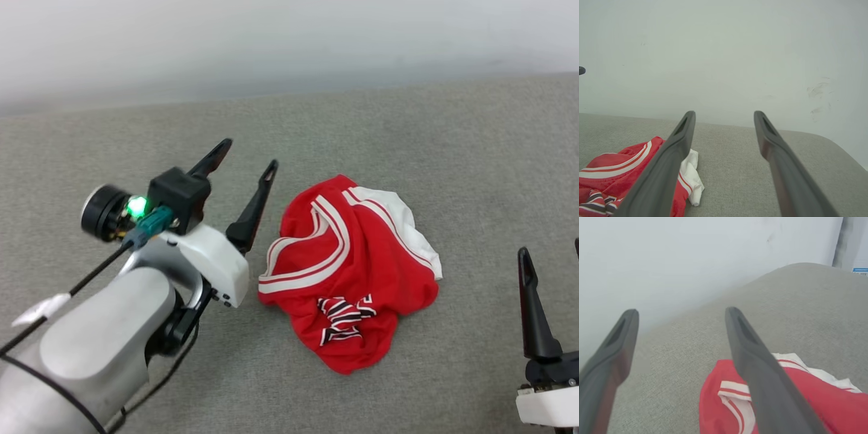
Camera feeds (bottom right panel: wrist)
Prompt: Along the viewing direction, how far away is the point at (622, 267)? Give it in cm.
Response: 47.1 cm

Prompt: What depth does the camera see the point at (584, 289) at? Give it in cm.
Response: 43.7 cm

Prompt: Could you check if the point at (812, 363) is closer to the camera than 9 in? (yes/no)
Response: no

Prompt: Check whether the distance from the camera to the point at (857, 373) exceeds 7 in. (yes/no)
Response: yes

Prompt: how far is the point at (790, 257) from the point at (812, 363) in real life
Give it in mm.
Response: 666 mm

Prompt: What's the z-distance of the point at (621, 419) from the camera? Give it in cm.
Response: 26.9 cm

